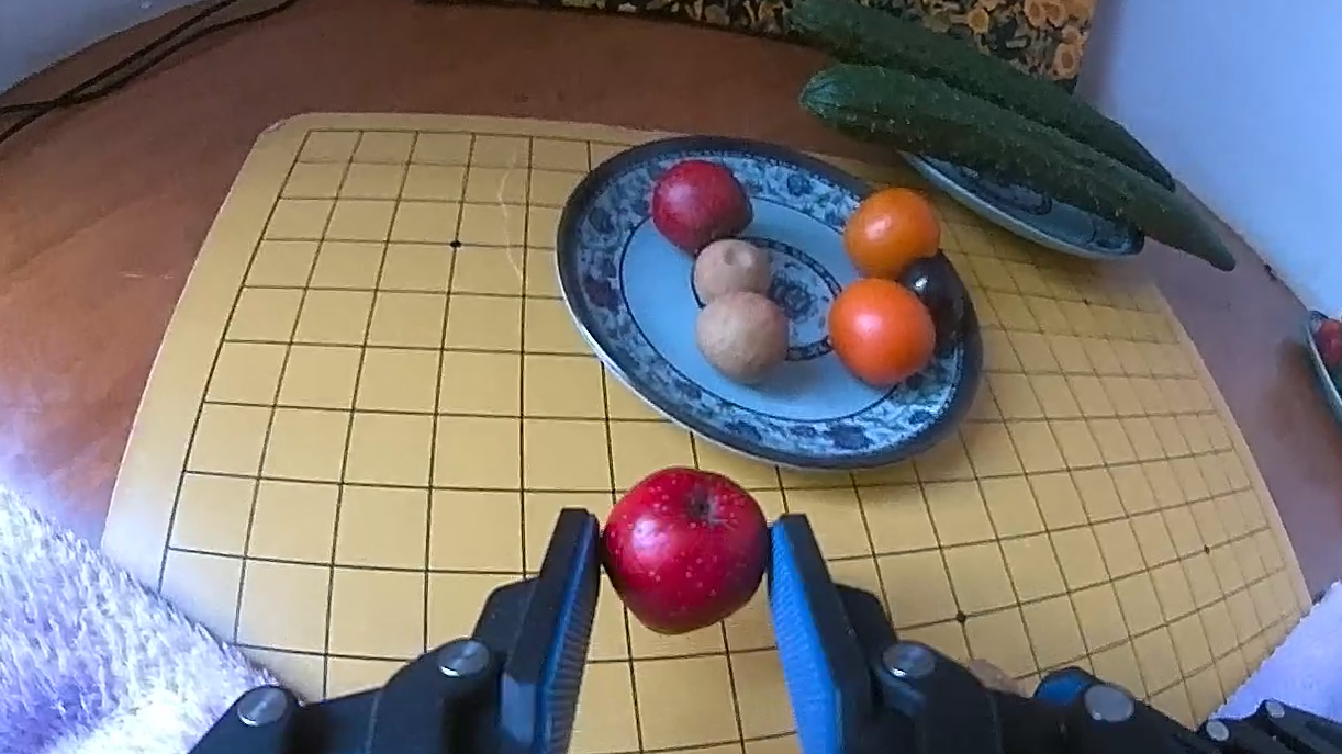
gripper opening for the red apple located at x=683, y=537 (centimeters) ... 3
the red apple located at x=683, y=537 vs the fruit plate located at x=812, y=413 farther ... fruit plate
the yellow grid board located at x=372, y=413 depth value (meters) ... 0.17
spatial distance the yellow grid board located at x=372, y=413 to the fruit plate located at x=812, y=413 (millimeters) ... 125
